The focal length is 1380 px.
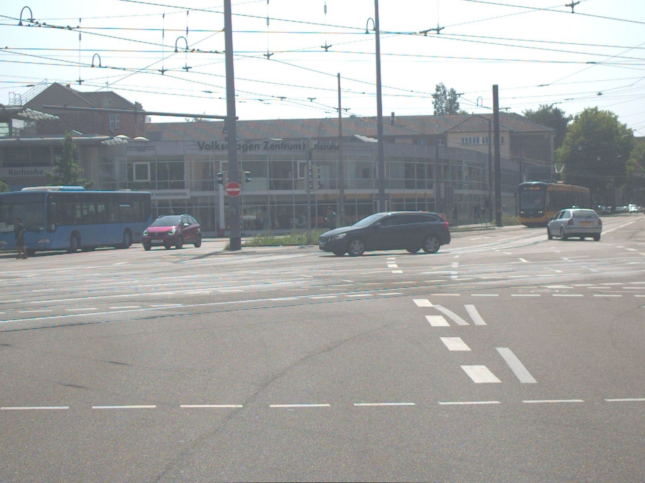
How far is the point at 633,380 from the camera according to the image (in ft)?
42.6

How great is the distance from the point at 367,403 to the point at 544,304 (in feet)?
35.7

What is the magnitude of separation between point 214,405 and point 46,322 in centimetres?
836

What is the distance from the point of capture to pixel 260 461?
8.65 metres

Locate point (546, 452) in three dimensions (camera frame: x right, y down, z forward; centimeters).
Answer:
(147, 138, 910)

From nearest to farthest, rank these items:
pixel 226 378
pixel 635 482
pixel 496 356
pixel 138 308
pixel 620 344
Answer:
pixel 635 482
pixel 226 378
pixel 496 356
pixel 620 344
pixel 138 308

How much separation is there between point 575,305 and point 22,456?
563 inches

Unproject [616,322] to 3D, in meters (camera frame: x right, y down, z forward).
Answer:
(4.05, 1.11, 19.05)

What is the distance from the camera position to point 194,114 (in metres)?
56.1

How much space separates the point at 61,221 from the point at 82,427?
170ft

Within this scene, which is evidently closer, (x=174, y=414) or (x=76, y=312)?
(x=174, y=414)

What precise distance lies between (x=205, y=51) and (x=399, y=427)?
75.6 feet

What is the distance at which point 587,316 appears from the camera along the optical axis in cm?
1973

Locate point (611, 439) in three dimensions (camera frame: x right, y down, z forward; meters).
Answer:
(2.01, 1.37, 9.62)

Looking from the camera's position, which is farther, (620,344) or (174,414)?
(620,344)

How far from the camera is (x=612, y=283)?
26404 mm

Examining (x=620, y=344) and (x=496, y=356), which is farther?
(x=620, y=344)

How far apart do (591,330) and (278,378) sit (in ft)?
20.5

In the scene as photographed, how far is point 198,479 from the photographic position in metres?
8.08

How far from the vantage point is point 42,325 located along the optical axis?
61.3ft

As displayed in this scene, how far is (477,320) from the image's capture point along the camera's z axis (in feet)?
63.2

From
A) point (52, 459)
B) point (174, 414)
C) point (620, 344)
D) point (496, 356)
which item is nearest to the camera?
point (52, 459)

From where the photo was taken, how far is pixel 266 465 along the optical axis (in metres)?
8.51
